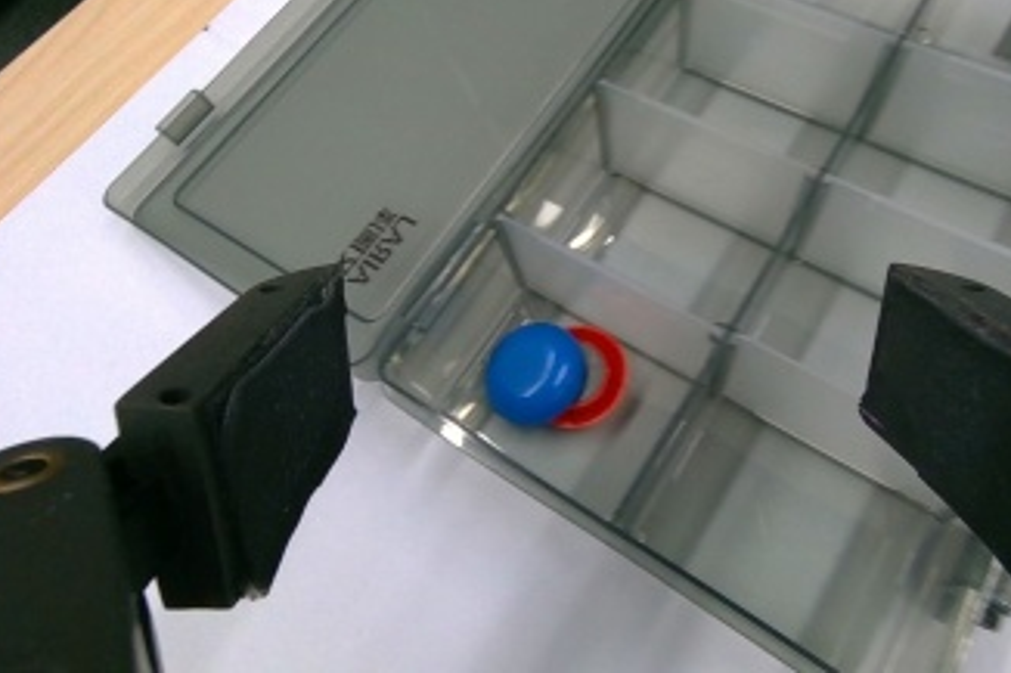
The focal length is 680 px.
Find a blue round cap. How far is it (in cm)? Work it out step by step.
Pixel: (538, 361)
Endpoints: (536, 324), (536, 423)
Size in the image = 423 - 324 = 99 px
Actual size ≈ 2.6 cm
Depth = focal length × actual size / size in the image = 680 × 2.6 / 99 = 17.9 cm
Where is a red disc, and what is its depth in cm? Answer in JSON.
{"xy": [593, 407], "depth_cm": 18.0}
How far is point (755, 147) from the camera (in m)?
0.168
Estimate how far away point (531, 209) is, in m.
0.215
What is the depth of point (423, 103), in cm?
23.7
